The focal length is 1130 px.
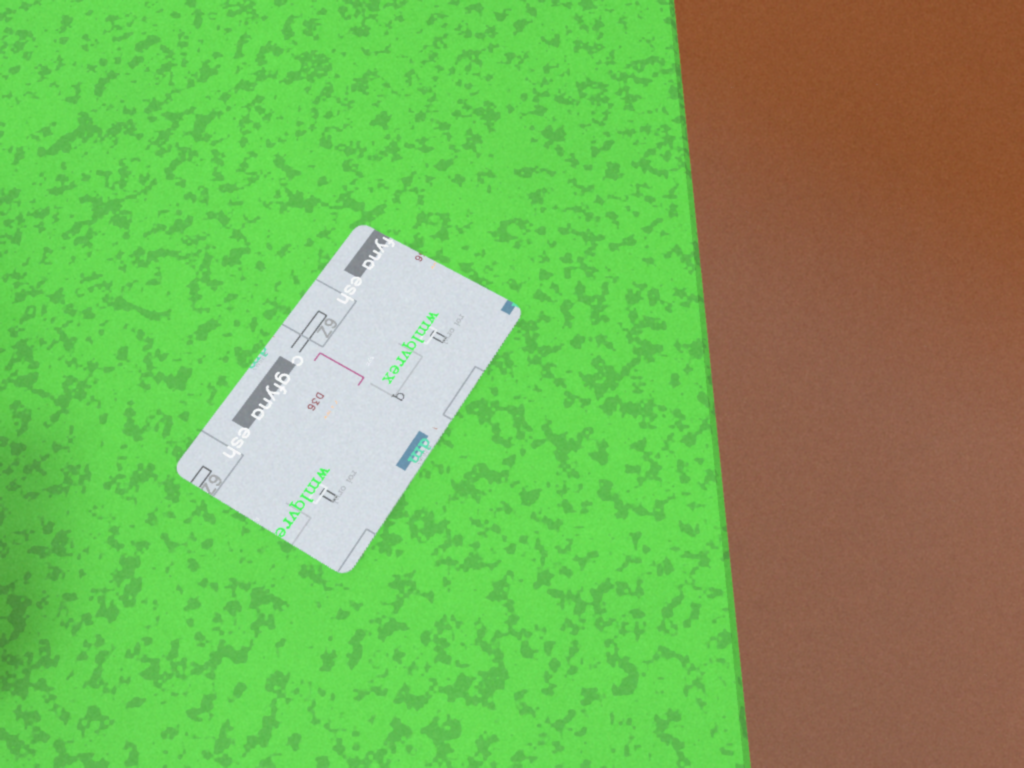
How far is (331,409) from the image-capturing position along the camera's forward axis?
0.30 meters

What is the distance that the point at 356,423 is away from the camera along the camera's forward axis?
29.5 centimetres

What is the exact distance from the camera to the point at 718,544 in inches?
11.10

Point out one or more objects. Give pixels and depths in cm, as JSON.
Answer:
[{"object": "card", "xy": [350, 397], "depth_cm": 29.7}]

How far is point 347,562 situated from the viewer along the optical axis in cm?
28.0

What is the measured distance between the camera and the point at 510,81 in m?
0.34

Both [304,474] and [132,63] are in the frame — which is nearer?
[304,474]

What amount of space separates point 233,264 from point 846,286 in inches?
40.20

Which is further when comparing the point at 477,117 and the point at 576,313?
the point at 477,117

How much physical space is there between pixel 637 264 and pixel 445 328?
0.06m

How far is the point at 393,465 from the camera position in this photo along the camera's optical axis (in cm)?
29.0

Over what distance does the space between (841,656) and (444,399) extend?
0.88 meters

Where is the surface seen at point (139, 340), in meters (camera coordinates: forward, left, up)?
(0.305, 0.100, 0.012)

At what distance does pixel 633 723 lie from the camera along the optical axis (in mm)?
265

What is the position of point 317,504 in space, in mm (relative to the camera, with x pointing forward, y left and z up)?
(286, 49, -30)

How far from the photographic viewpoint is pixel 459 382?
0.981 ft

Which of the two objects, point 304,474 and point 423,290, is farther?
point 423,290

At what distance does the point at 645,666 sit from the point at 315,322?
0.12 m
